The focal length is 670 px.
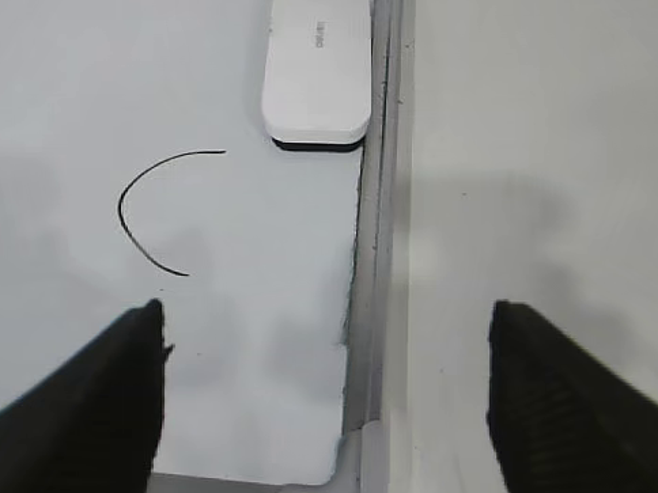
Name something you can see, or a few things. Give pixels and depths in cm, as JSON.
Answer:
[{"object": "eraser", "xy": [318, 61], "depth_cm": 37.6}]

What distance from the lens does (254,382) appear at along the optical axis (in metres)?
0.308

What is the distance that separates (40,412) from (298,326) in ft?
0.792

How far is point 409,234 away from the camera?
0.361 m

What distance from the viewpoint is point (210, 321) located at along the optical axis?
32.5cm

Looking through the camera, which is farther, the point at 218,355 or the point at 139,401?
the point at 218,355

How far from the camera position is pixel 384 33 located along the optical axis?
443 millimetres

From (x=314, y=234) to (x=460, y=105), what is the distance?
136mm

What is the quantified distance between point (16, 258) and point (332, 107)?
18.0 cm

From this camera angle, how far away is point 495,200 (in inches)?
14.77

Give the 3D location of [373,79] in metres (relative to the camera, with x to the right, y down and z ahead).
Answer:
(0.028, -0.106, 0.417)

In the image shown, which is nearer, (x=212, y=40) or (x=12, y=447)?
(x=12, y=447)

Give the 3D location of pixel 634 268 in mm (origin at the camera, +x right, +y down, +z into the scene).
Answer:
(161, 11, 354)

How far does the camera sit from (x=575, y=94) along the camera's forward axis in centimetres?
42.2

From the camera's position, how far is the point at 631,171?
38.9cm

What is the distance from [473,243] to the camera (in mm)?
359

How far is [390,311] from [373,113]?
13.0 cm
